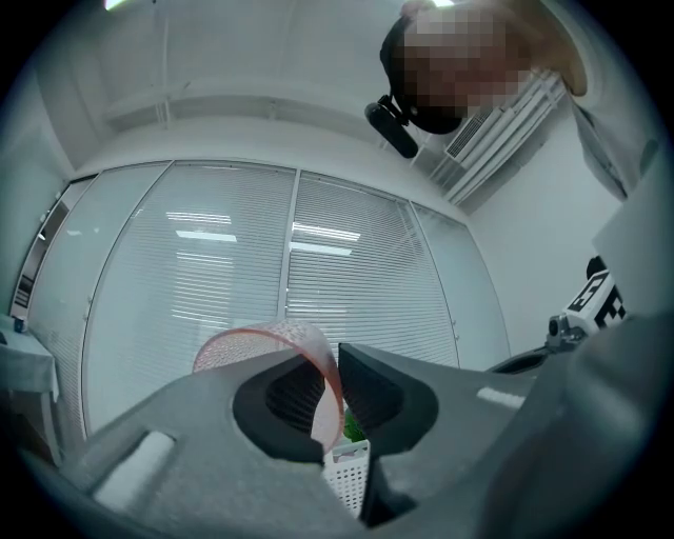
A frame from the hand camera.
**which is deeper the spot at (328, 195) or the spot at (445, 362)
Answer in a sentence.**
Out of the spot at (328, 195) and the spot at (445, 362), the one further from the camera is the spot at (328, 195).

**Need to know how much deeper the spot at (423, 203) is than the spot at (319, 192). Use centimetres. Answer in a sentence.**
The offset in depth of the spot at (423, 203) relative to the spot at (319, 192) is 45.7 centimeters.

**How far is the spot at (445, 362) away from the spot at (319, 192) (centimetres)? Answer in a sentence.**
The vector from the spot at (445, 362) to the spot at (319, 192) has a length of 146.0 centimeters.

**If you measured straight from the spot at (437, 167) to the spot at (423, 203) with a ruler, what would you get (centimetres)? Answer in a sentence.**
Measured point to point, the spot at (437, 167) and the spot at (423, 203) are 111.3 centimeters apart.

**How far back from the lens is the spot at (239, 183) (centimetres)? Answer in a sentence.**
The spot at (239, 183) has a depth from the camera of 91.9 centimeters.

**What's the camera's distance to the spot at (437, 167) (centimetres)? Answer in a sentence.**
The picture puts the spot at (437, 167) at a depth of 199.1 centimeters.

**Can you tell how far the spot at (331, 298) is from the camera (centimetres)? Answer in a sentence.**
The spot at (331, 298) has a depth from the camera of 77.4 centimeters.

